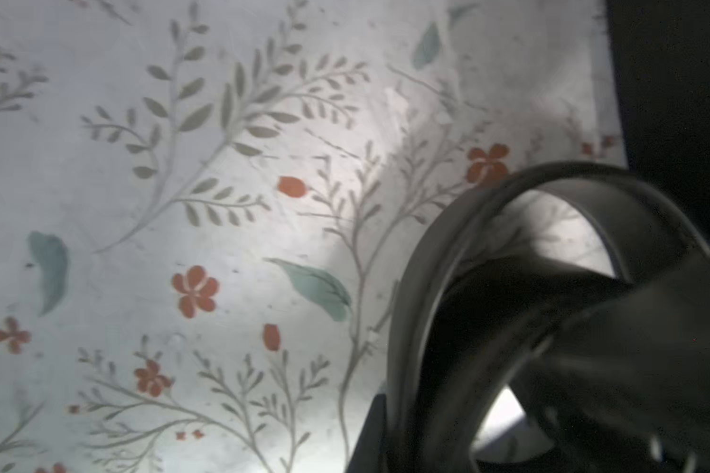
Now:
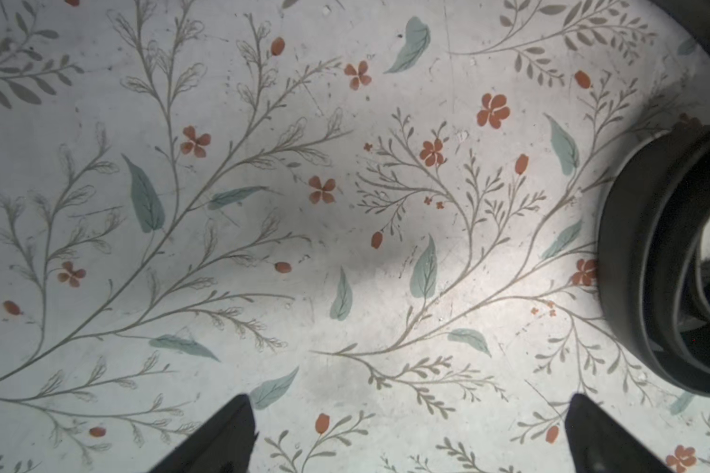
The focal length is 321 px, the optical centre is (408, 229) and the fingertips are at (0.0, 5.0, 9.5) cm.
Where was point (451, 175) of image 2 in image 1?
[190, 393]
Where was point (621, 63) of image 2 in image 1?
[335, 133]
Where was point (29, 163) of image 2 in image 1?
out of view
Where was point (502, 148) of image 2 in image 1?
[235, 330]
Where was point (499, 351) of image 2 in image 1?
out of view
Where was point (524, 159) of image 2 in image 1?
[272, 329]
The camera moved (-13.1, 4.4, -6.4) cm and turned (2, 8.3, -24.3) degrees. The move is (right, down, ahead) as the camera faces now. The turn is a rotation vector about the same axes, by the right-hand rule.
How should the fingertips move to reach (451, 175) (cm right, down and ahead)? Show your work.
In image 1: (190, 393)
Lens distortion: small
With the camera's turn undone = (190, 393) rotated by (-2, -8.3, 24.3) degrees = (49, 299)
Disparity in x = 49 - 451 = -402 px
Pixels from centre = 49 - 408 = -359 px
Depth = (focal length * move right - pixels from centre * move ahead) / disparity = (321 * (-13.1) - (-359) * (-6.4)) / (-402) = (-4205.1 - 2297.6) / (-402) = -6502.7 / (-402) = 16.2 cm
Right of the camera = (x - centre x) * depth / focal length = (451 - 408) * 16.2 / 321 = 2.2 cm
Down from the camera = (y - centre y) * depth / focal length = (175 - 229) * 16.2 / 321 = -2.7 cm
From the fingertips = (right, down, depth) - fingertips = (2.2, -2.7, 16.2) - (0.0, 5.0, 9.5) = (2.2, -7.7, 6.7) cm
Between the fingers? no
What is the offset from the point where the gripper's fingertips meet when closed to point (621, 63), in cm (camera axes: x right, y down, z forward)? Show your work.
In image 1: (335, 133)
Lens distortion: small
With the camera's turn undone = (335, 133) rotated by (-2, -8.3, 24.3) degrees = (332, 110)
Disparity in x = 332 - 621 = -289 px
Pixels from centre = 332 - 408 = -76 px
Depth = (focal length * move right - pixels from centre * move ahead) / disparity = (321 * (-13.1) - (-76) * (-6.4)) / (-289) = (-4205.1 - 486.4) / (-289) = -4691.5 / (-289) = 16.2 cm
Right of the camera ≈ 10.7 cm
Down from the camera ≈ -8.0 cm
From the fingertips = (right, down, depth) - fingertips = (10.7, -8.0, 16.2) - (0.0, 5.0, 9.5) = (10.7, -13.0, 6.7) cm
Between the fingers? no
